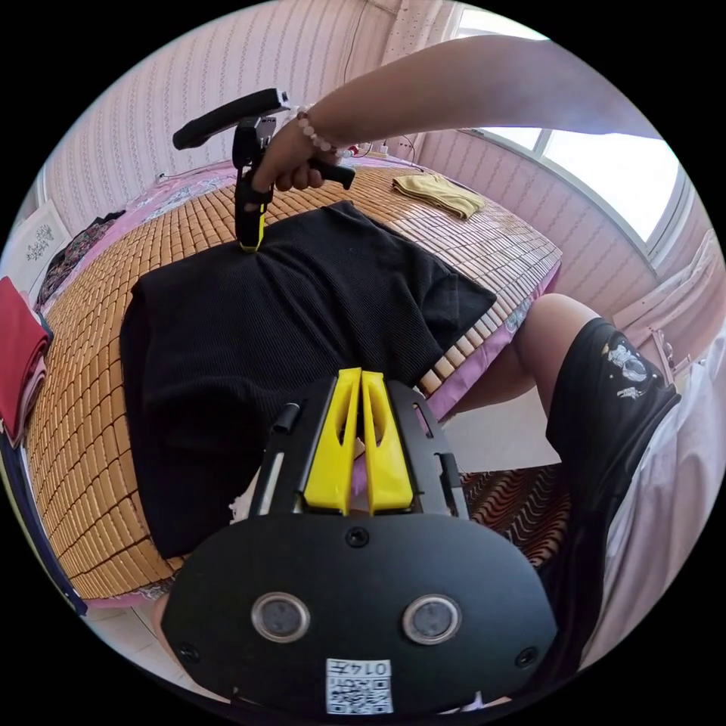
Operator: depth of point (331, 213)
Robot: 33.7cm
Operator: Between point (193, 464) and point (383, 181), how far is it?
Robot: 97.4cm
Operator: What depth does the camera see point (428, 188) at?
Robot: 55.4cm
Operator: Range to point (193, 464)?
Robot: 14.5cm
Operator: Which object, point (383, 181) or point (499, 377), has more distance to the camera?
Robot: point (383, 181)
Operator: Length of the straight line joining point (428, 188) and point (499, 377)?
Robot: 65.6cm
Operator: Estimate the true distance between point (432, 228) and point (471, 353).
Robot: 37.3cm
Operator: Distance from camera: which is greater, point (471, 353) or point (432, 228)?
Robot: point (432, 228)
